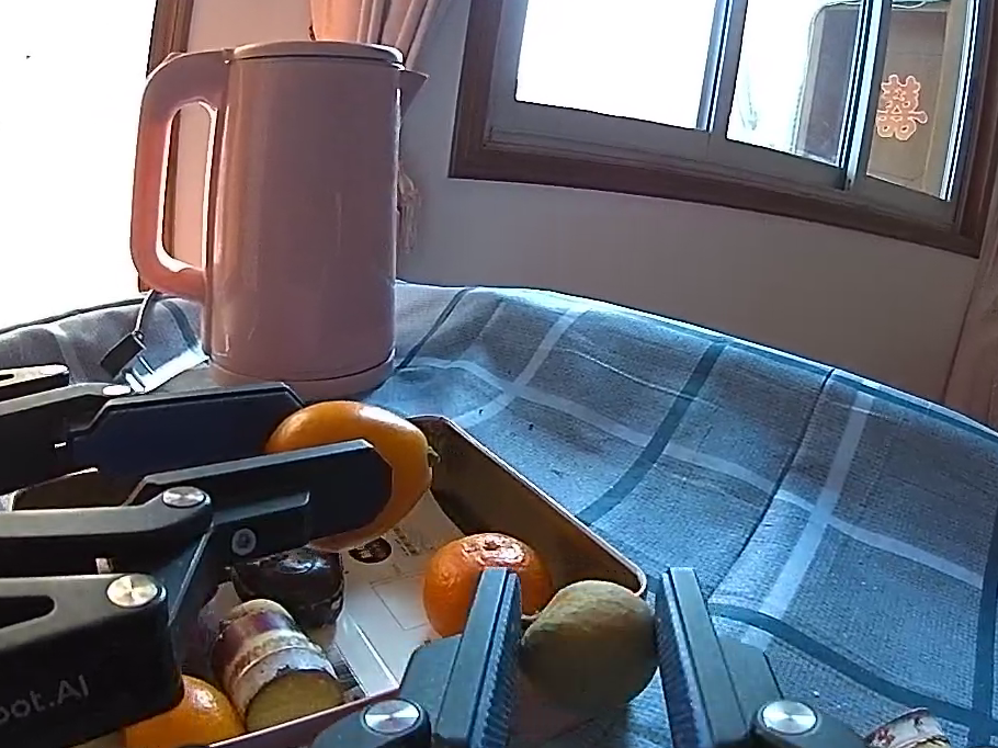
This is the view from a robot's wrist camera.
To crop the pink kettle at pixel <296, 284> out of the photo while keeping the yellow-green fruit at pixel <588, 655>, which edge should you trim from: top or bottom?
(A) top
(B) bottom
(A) top
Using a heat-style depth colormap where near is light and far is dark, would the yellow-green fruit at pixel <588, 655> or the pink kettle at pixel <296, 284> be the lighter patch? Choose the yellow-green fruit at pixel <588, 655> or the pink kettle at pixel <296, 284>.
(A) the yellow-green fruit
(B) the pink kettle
(A) the yellow-green fruit
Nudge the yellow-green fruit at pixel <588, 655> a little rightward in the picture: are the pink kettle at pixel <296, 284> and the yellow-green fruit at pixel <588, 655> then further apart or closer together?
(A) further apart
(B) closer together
(A) further apart
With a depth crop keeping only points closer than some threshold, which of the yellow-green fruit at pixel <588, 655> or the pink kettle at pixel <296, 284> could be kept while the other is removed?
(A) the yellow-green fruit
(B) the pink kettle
(A) the yellow-green fruit
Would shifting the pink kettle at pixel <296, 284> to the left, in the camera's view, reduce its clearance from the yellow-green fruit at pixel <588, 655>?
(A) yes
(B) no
(B) no
